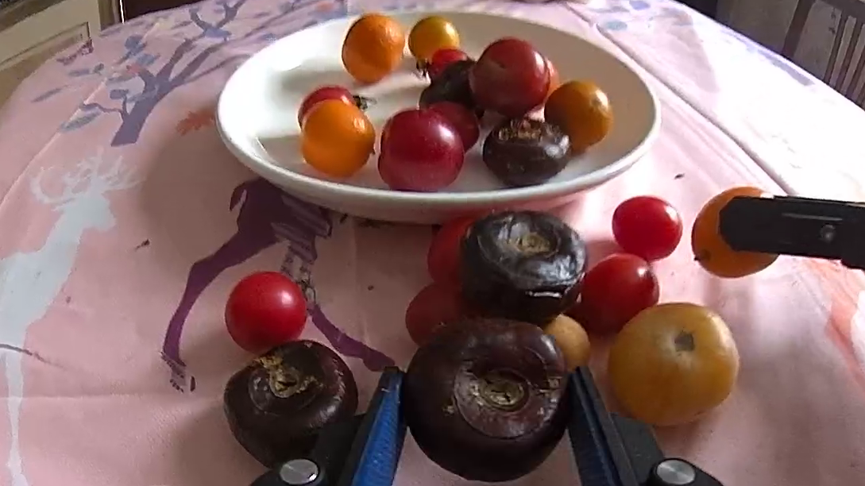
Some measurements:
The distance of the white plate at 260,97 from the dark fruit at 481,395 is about 245 millimeters.
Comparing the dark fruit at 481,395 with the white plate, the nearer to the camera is the dark fruit.
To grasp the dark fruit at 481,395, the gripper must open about 37 millimeters.
